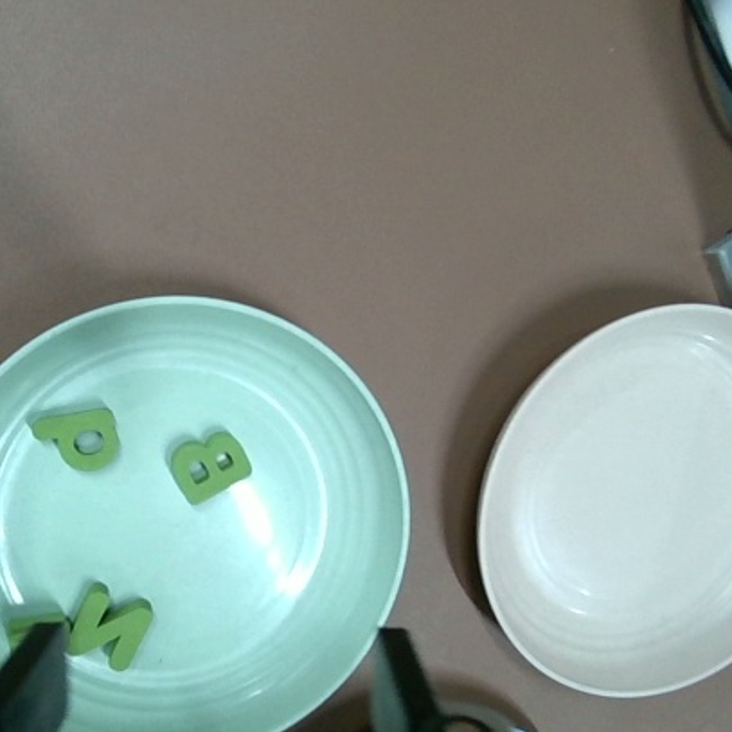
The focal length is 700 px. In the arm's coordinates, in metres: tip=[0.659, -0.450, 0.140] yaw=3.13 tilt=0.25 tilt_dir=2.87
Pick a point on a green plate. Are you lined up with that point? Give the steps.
Green plate: at (348, 439)
Going straight down, the gripper lands at: (162, 510)
Error right in the image ≈ 0.080 m
Error up in the image ≈ 0.028 m
Image right, in the arm's axes = (cos(yaw), sin(yaw)) = (cos(3.13), sin(3.13)) = (-1.000, 0.012)
Image up, in the arm's axes = (-sin(yaw), cos(yaw)) = (-0.012, -1.000)
Move = error right × image right + error up × image up = 0.080 × (-1.000, 0.012) + 0.028 × (-0.012, -1.000) = (-0.080, -0.027) m
Goal = tip + move = (0.659, -0.450) + (-0.080, -0.027) = (0.579, -0.477) m
Length of the move = √((-0.080)² + (-0.027)²) = 0.084 m
Lined up (within 0.02 m)? 0.084 ≥ 0.02, so no
